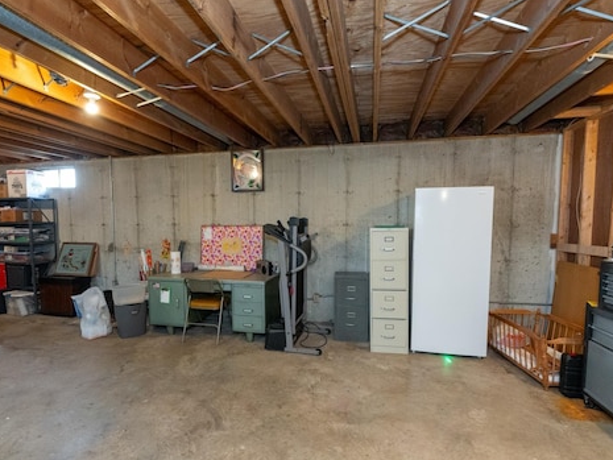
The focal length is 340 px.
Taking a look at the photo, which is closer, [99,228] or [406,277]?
[406,277]

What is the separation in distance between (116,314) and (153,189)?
1.96 meters

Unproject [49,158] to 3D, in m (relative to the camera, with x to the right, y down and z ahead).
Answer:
(-4.14, -1.13, 5.25)

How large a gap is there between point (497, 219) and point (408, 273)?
4.62 ft

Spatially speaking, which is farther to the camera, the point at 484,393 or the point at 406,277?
the point at 406,277

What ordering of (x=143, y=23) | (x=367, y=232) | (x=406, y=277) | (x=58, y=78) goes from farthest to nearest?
(x=367, y=232) → (x=406, y=277) → (x=58, y=78) → (x=143, y=23)

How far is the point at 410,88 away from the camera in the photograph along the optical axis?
3216 millimetres

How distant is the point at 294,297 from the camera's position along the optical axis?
382 cm

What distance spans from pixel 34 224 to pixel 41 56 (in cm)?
412

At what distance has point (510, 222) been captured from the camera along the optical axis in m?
4.19

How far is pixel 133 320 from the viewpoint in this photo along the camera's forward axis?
13.3ft

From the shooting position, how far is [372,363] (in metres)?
3.41

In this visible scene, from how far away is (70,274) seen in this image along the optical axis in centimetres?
503

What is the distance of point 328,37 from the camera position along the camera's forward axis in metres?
1.98

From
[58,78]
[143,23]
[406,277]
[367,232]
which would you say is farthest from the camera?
[367,232]

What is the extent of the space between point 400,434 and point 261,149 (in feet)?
12.0

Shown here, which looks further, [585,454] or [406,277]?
[406,277]

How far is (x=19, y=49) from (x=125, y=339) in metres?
3.18

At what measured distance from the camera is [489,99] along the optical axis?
11.9 ft

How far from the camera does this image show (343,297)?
400 centimetres

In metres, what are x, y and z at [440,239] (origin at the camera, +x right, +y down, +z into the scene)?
(1.37, 0.11, 3.59)

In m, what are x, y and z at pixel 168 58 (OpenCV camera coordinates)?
(-0.85, -1.04, 2.08)

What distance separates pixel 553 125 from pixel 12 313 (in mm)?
7814
